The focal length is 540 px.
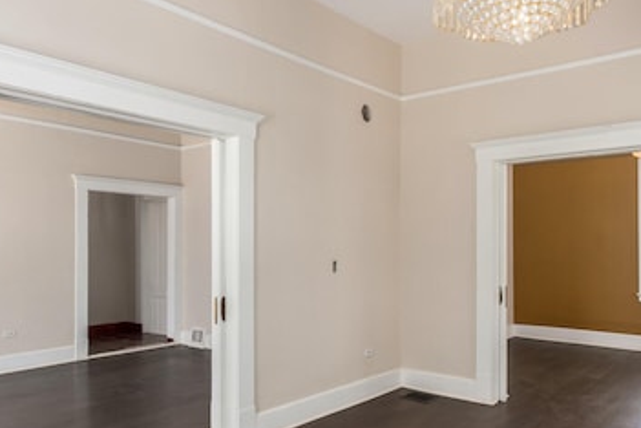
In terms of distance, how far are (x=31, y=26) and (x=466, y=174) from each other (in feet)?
11.1

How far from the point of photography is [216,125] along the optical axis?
3655mm

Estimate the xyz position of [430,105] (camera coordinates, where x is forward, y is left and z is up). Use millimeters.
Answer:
(5056, -1047, 1014)

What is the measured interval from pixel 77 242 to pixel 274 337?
12.4ft

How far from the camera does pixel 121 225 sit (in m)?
9.50

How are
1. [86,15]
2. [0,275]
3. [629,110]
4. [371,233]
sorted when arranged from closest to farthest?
[86,15] → [629,110] → [371,233] → [0,275]

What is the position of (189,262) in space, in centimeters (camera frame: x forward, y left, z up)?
(760, 179, -69)

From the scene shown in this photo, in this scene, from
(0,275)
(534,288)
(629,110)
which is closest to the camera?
(629,110)

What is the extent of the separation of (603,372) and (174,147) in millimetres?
6144

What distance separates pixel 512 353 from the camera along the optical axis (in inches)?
258

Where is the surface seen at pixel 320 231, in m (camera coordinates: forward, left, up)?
(4.40, -0.01, -0.15)

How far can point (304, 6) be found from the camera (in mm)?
4349

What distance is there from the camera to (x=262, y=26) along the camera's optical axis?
4023 millimetres

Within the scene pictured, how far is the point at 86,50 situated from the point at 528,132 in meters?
3.27

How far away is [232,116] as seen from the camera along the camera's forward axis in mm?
3736

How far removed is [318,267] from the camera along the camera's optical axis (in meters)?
4.37

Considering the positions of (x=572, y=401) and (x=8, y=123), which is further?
(x=8, y=123)

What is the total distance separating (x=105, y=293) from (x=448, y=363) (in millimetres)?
6427

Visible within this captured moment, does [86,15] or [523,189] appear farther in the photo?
[523,189]

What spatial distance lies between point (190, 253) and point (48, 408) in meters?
3.22

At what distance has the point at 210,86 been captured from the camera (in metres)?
3.68

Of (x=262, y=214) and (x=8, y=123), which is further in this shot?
(x=8, y=123)

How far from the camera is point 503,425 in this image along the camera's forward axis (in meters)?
3.93
